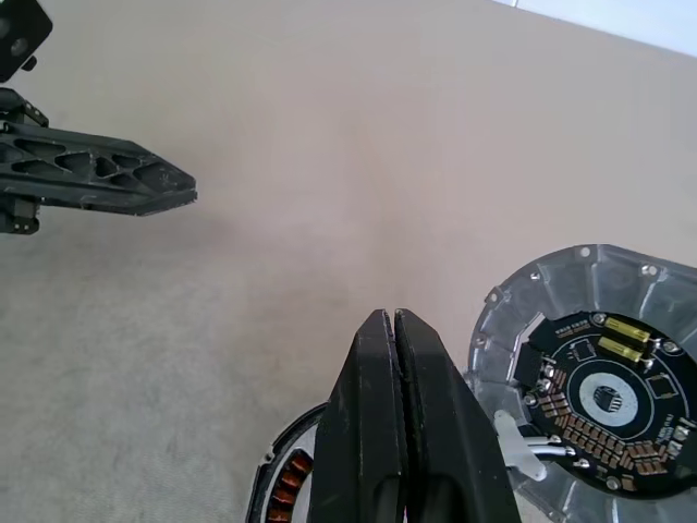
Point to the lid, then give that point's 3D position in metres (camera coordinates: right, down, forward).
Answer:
(604, 393), at (0.075, 0.038, 0.121)

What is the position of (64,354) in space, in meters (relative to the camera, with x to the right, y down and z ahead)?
(-0.131, 0.044, 0.200)

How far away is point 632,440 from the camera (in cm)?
11.6

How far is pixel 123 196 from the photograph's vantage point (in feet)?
0.586

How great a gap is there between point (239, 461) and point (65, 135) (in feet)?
0.473

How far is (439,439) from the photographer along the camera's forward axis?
63 mm

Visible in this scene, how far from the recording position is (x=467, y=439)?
0.210ft

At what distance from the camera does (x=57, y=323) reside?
211mm

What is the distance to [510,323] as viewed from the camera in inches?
5.51

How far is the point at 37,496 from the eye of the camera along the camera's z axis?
0.517 feet

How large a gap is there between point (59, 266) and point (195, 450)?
0.139m

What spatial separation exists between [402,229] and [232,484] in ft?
0.572

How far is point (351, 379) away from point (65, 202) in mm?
156

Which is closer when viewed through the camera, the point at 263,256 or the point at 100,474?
the point at 100,474

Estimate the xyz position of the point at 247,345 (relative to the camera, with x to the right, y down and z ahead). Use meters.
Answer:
(-0.047, 0.042, 0.210)

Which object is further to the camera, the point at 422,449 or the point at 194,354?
the point at 194,354

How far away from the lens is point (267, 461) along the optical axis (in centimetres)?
14.8

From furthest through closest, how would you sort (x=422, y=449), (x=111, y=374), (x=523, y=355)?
(x=111, y=374) → (x=523, y=355) → (x=422, y=449)
